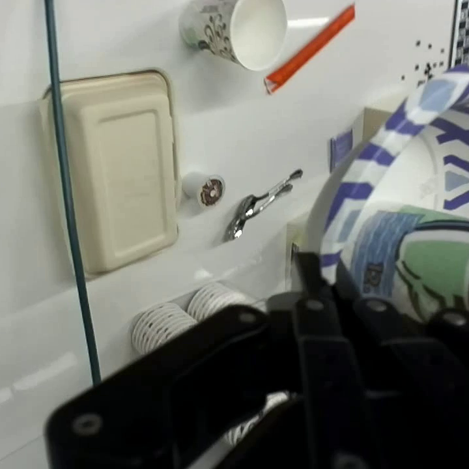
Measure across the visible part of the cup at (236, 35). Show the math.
True size ≈ 12.6 cm
Edges: (181, 35), (284, 35)
Size in the image = 284 - 181 = 103 px
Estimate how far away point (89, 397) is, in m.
0.09
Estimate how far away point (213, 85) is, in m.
0.65
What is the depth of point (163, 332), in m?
0.69
